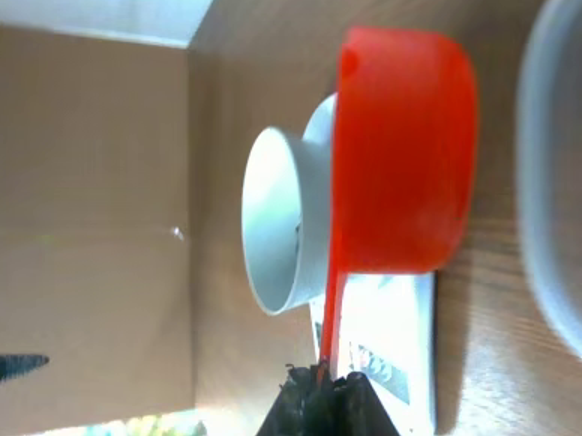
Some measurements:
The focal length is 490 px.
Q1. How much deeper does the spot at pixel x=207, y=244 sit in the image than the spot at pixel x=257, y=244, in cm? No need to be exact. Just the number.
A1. 56

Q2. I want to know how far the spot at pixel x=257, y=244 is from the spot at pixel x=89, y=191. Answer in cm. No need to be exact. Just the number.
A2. 81

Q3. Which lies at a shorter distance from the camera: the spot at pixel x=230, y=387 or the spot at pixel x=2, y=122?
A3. spot at pixel x=230, y=387

